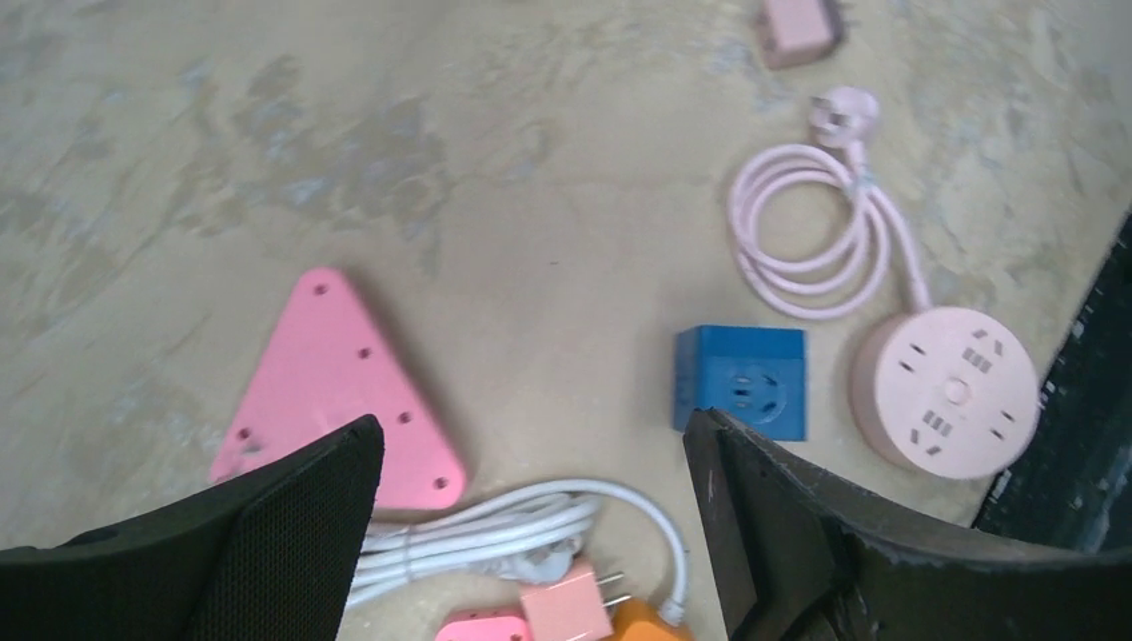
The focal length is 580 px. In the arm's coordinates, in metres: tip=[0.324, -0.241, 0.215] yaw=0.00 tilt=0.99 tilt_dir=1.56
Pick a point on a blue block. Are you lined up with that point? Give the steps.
Blue block: at (741, 363)
Where the gripper would land if lowered straight down: (552, 414)
Offset right in the picture ≈ 0.098 m
Offset up in the picture ≈ 0.027 m
Picture right, in the arm's axes = (cos(yaw), sin(yaw)) = (cos(0.00), sin(0.00)) = (1.000, 0.000)
Picture up, in the arm's axes = (-sin(yaw), cos(yaw)) = (0.000, 1.000)
Move = offset right × picture right + offset up × picture up = 0.098 × (1.000, 0.000) + 0.027 × (0.000, 1.000) = (0.098, 0.027) m
Goal = tip + move = (0.324, -0.241) + (0.098, 0.027) = (0.422, -0.214) m
Length of the move = √(0.098² + 0.027²) = 0.102 m
Lined up (within 0.02 m)? 0.102 ≥ 0.02, so no
